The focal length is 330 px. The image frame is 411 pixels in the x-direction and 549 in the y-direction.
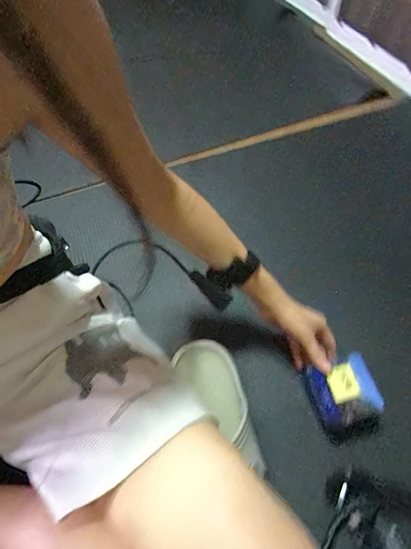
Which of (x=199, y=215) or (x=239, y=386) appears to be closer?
(x=199, y=215)

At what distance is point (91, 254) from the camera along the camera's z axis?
534 millimetres

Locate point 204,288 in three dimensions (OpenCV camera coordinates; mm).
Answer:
(-3, 21, 498)

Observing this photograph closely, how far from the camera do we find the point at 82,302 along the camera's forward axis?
41.9cm

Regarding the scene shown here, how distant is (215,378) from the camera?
495mm

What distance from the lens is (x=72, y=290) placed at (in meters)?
0.423

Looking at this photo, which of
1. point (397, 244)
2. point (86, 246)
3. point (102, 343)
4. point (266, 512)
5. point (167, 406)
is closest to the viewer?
point (266, 512)

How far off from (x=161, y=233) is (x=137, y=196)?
6.4 centimetres

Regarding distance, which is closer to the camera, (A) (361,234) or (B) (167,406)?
(B) (167,406)

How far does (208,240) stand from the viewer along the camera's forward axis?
0.455 metres

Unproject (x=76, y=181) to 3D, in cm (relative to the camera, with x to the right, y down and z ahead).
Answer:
(-19.2, -13.7, 47.9)

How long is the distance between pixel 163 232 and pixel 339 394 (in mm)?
336

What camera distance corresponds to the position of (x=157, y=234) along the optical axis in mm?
484

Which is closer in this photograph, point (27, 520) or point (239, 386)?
point (27, 520)

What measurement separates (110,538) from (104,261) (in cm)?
35.6

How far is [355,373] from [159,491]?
0.321 metres

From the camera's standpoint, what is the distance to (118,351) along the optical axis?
1.336ft

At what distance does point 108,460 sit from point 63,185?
0.373m

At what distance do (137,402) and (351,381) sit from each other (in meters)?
0.308

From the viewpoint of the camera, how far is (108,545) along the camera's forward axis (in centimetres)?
28.8

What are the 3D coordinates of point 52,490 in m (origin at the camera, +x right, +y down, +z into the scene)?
(-0.148, 0.208, 0.323)

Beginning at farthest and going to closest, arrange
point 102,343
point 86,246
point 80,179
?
point 86,246
point 80,179
point 102,343

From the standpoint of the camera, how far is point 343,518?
0.430m
